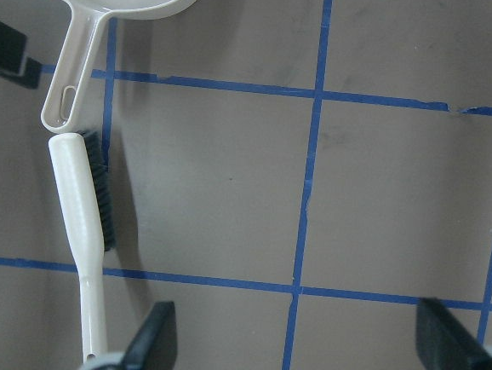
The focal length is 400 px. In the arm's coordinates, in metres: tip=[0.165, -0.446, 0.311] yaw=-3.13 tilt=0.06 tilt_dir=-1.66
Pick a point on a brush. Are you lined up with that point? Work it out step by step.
Brush: pixel (77, 157)
Where the gripper would land: (275, 202)
Offset right in the picture ≈ -0.209 m
Offset up in the picture ≈ 0.060 m
Picture right, in the arm's axes = (cos(yaw), sin(yaw)) = (cos(-3.13), sin(-3.13)) = (-1.000, -0.012)
Picture up, in the arm's axes = (-sin(yaw), cos(yaw)) = (0.012, -1.000)
Move = offset right * picture right + offset up * picture up = -0.209 * (-1.000, -0.012) + 0.060 * (0.012, -1.000) = (0.210, -0.057) m
Goal = tip + move = (0.165, -0.446) + (0.210, -0.057) = (0.375, -0.503) m
Length of the move = sqrt(0.210^2 + (-0.057)^2) = 0.218 m
Lined up (within 0.02 m)? 0.218 >= 0.02, so no
